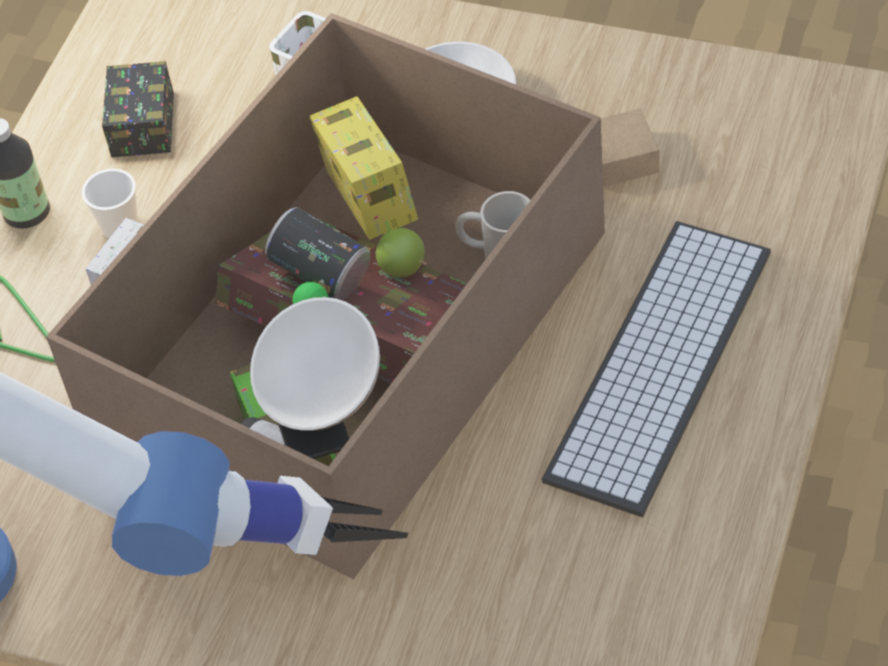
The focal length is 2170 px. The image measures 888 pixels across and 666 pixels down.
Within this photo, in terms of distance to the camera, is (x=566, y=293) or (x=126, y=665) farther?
(x=566, y=293)

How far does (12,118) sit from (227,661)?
1809mm

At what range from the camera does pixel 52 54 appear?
4.121 metres

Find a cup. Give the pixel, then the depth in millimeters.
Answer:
(111, 199), 2898 millimeters

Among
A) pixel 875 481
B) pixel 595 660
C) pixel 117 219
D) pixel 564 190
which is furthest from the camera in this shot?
pixel 875 481

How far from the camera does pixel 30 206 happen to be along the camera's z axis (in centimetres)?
288.9

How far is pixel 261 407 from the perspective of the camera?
8.579 ft

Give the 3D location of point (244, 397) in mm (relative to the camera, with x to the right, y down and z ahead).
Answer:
(-241, 78, 2626)

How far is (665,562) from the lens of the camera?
2518mm

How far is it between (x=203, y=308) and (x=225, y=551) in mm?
370

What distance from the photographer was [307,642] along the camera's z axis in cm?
249.2

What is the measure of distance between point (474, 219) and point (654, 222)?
0.248m

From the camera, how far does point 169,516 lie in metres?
2.137

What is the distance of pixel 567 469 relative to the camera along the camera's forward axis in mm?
2588

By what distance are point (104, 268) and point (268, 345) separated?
0.815ft

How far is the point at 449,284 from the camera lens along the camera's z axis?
2718 millimetres

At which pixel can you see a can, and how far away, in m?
(317,252), 2.612 m

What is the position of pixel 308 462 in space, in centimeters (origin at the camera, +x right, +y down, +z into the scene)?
(-14.9, 14.2, 237.7)

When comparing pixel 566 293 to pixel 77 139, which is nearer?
pixel 566 293
